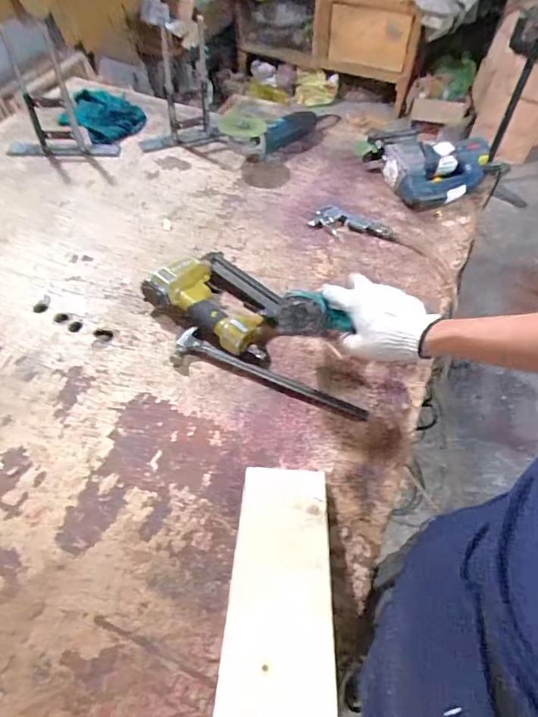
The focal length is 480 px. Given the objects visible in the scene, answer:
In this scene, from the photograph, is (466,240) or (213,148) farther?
(213,148)

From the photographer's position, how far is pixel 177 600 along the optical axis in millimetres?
531

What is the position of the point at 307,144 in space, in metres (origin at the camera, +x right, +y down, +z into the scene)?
(0.085, -0.474, 1.065)

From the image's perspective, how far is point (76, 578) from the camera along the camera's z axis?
0.539 metres

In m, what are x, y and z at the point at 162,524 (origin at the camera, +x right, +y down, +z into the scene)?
(-0.128, 0.200, 0.580)

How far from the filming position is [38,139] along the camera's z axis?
1.041 m

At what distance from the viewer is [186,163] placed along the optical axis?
104.3 cm

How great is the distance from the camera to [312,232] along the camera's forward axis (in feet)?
2.961

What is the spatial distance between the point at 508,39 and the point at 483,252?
2.564 feet

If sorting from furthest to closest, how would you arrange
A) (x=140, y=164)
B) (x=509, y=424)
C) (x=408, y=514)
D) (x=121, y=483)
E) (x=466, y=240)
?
(x=509, y=424) → (x=408, y=514) → (x=140, y=164) → (x=466, y=240) → (x=121, y=483)

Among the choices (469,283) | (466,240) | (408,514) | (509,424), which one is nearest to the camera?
(466,240)

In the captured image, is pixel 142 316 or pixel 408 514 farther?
pixel 408 514

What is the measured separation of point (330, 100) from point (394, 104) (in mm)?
330

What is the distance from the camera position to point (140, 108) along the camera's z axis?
45.43 inches

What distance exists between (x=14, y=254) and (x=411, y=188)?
74.2cm

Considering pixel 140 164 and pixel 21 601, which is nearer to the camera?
pixel 21 601

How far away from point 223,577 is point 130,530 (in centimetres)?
12.5

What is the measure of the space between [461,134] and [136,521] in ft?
8.038

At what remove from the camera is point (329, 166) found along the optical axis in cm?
102.5

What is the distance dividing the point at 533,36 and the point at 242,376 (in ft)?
5.812

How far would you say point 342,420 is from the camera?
2.189 feet

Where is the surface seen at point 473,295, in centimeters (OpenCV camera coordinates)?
(73.4, -22.7, 172.9)

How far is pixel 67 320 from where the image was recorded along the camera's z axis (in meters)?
0.767
